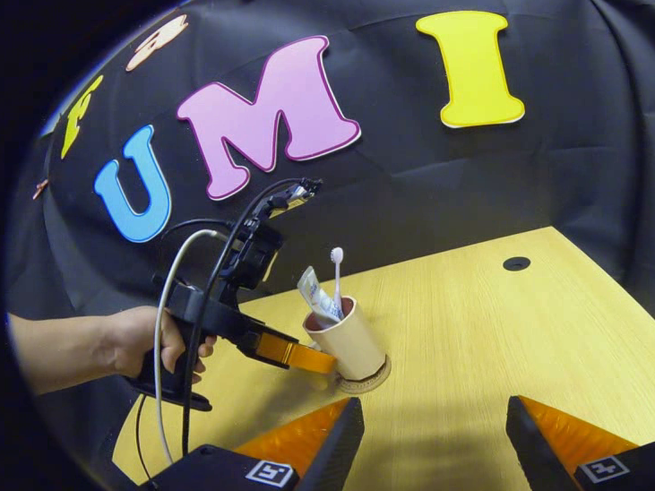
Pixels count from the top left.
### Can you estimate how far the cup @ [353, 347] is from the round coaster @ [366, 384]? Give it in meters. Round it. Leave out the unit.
0.07

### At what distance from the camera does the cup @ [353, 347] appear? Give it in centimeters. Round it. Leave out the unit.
33

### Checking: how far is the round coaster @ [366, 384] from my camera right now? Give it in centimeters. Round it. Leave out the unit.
34

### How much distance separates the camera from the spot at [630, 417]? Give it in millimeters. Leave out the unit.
103

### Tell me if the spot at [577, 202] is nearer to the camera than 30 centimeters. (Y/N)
N

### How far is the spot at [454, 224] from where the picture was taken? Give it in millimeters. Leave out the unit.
569

